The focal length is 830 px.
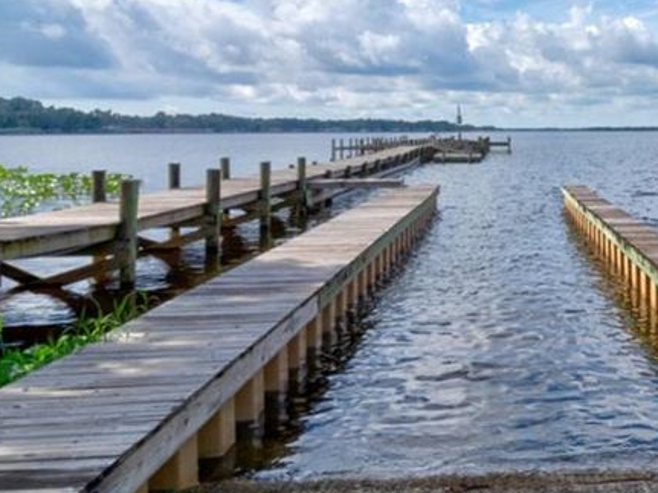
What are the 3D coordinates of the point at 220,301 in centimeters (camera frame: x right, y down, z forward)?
(-101, 50, 855)

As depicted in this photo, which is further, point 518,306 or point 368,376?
point 518,306

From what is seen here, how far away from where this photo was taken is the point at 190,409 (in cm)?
530

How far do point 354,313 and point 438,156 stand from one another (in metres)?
51.7

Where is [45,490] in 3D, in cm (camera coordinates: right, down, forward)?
(-119, 103, 405)

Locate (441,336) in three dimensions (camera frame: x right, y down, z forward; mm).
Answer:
(1517, 1157, 11034)

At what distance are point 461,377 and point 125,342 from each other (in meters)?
3.64

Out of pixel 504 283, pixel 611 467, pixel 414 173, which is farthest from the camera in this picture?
pixel 414 173

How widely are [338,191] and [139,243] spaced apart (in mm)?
12706

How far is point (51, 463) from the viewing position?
4.38 metres

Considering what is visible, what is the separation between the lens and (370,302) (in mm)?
13355

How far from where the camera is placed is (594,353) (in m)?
9.77

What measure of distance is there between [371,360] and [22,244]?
4.51 metres

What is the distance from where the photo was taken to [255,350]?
679cm

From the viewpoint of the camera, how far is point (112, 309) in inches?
518

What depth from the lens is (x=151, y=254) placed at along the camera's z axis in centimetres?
1596

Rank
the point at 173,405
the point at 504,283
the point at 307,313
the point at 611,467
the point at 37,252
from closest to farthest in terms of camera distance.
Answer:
the point at 173,405
the point at 611,467
the point at 307,313
the point at 37,252
the point at 504,283

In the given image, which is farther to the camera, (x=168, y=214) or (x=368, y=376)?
(x=168, y=214)

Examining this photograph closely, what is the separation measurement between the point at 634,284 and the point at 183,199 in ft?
31.0

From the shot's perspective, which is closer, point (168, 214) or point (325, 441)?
point (325, 441)

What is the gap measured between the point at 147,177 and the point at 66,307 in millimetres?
45749

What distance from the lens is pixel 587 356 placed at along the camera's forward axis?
9639 mm

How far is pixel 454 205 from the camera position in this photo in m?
29.8
